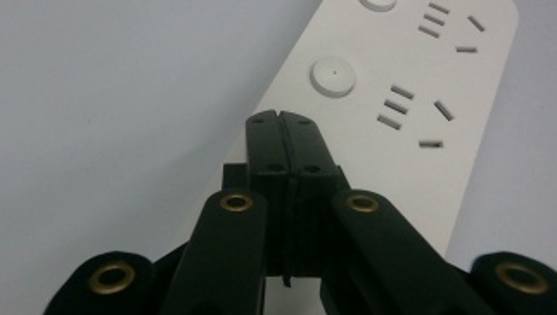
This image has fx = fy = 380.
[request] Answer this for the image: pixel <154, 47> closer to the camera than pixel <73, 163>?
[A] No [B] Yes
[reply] A
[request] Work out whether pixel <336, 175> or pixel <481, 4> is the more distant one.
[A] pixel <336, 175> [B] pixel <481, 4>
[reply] B
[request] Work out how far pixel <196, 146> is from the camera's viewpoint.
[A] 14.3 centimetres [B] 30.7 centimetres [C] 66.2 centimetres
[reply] A
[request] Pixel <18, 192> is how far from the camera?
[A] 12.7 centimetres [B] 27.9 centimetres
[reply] A
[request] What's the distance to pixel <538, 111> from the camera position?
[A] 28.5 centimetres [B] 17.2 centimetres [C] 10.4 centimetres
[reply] B
